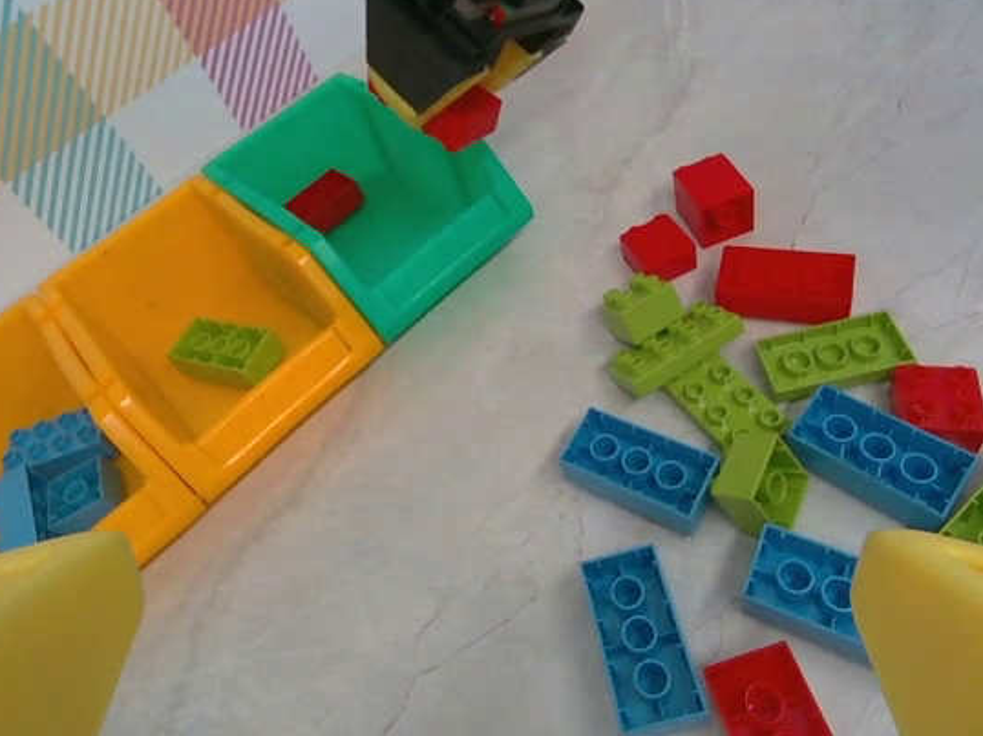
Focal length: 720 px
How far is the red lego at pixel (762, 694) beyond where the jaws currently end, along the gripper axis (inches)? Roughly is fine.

4

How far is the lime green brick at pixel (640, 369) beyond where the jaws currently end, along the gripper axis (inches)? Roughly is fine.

9

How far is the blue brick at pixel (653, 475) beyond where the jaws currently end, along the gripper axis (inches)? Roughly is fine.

7

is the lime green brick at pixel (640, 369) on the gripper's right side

Yes.

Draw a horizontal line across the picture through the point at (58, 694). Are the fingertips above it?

Yes.

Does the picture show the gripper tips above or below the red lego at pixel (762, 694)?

Above.

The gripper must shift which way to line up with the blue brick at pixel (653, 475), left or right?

right

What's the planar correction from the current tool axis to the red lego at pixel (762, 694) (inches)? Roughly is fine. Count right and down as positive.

+4, +6

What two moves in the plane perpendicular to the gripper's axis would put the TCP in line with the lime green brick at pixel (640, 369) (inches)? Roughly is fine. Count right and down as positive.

+3, +4

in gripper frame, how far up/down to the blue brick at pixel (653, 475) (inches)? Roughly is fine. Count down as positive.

+5

